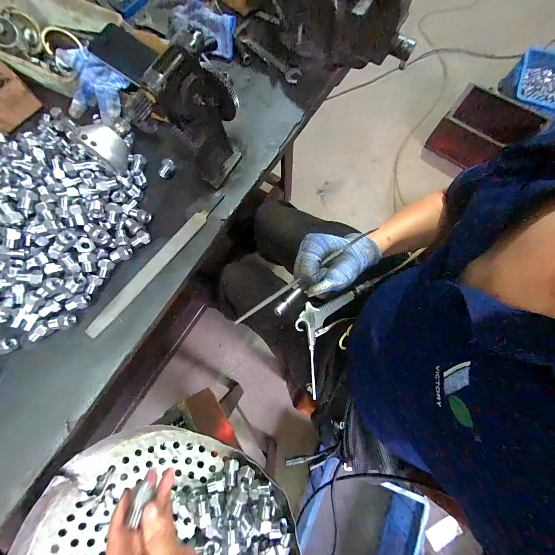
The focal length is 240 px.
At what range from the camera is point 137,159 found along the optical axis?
16.78 inches

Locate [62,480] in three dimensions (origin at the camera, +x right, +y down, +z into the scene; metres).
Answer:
(-0.297, 0.281, 0.336)

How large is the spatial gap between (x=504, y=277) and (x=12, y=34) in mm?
840

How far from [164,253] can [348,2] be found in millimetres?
520

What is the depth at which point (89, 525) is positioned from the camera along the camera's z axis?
1.158 ft

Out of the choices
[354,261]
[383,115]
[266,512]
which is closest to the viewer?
[354,261]

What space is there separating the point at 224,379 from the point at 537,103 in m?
1.814

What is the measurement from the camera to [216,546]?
1.101 ft

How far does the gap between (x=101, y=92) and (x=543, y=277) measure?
63.3 cm

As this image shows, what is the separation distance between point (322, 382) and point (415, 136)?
126.0cm

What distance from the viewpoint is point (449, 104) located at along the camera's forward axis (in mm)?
1195

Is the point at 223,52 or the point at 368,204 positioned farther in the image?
the point at 368,204

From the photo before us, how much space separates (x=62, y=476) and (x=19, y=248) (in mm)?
330

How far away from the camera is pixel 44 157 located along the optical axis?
15.28 inches

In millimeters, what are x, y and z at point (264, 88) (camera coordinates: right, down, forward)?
(-26, -389, 500)

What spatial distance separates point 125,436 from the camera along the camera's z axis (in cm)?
36.9

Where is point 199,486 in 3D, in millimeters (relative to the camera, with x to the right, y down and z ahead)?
(-117, 314, 364)

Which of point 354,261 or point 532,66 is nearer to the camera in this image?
point 354,261

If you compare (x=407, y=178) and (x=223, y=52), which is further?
(x=407, y=178)

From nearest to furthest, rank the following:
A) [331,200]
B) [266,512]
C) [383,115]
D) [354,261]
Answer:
1. [354,261]
2. [266,512]
3. [331,200]
4. [383,115]

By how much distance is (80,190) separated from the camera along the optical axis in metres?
0.396

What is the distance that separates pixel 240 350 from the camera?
927 millimetres

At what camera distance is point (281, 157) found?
47.9 cm
